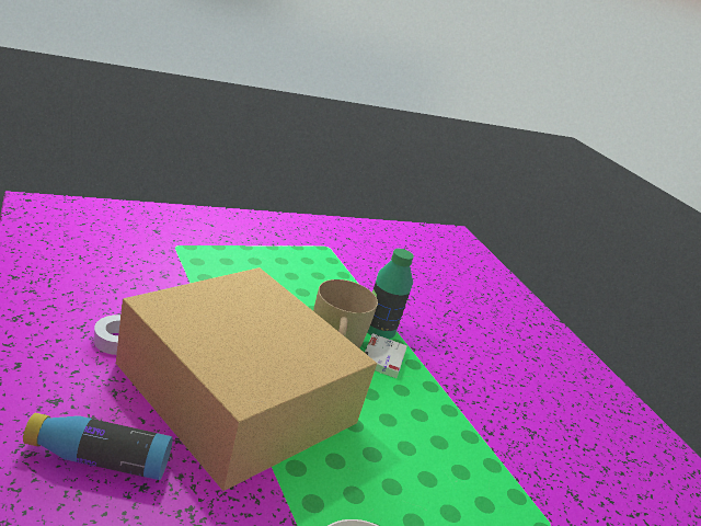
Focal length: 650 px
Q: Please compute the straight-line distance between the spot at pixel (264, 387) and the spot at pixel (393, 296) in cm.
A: 31.8cm
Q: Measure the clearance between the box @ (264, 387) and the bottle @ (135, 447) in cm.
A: 2.2cm
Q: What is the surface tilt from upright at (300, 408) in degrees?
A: 0 deg
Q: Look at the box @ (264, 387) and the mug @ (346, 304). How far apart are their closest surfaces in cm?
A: 4.0cm
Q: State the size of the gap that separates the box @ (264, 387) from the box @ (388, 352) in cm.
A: 8.6cm
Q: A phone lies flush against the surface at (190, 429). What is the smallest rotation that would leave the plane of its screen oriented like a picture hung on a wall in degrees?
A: 0 deg
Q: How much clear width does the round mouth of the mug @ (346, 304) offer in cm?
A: 8.3cm
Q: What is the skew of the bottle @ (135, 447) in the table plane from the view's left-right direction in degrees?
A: 3 deg
